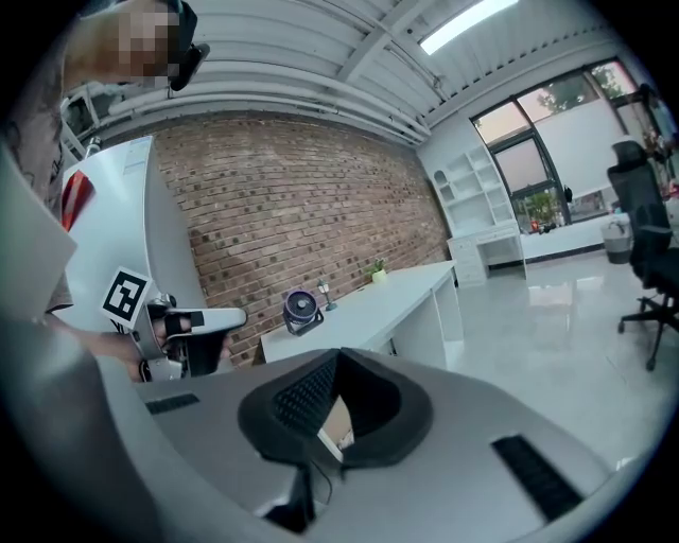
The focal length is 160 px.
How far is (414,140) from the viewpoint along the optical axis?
6.890ft

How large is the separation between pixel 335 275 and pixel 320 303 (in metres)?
0.234

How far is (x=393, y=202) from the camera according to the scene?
1.669 m

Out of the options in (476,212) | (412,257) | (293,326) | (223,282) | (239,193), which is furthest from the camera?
(476,212)

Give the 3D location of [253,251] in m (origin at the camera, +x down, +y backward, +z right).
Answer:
(-0.110, -0.888, -0.505)

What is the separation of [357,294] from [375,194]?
3.502 ft

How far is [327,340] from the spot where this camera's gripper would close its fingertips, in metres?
0.499

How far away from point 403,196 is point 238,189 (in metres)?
1.772

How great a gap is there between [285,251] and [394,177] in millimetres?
1663

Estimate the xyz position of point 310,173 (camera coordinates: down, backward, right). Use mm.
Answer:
(-781, -1169, -222)

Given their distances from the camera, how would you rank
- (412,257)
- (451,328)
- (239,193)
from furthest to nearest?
(412,257) → (451,328) → (239,193)

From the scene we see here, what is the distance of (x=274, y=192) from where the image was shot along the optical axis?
39.40 inches

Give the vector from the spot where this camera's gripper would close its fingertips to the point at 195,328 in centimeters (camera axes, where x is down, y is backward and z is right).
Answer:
(1.4, -3.8, -15.8)

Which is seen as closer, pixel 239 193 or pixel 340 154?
pixel 239 193

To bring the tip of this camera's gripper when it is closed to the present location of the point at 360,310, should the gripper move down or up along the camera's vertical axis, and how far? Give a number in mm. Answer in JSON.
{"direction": "down", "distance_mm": 141}

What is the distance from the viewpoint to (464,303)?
5.308 feet

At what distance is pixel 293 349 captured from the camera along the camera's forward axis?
0.568 meters

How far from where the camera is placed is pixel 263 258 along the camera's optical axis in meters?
0.916

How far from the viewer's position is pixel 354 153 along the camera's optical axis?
1487mm

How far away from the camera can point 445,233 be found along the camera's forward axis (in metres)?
2.321

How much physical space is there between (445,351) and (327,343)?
807 mm

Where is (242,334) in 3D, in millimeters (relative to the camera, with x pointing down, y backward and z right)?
(361, -790, -535)

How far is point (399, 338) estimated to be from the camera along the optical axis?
1.127 meters

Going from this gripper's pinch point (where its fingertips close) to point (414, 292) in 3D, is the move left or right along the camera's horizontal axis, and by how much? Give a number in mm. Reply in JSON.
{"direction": "right", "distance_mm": 372}

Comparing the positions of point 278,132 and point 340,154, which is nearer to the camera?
point 278,132

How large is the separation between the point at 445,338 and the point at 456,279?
1485 millimetres

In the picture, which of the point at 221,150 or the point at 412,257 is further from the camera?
the point at 412,257
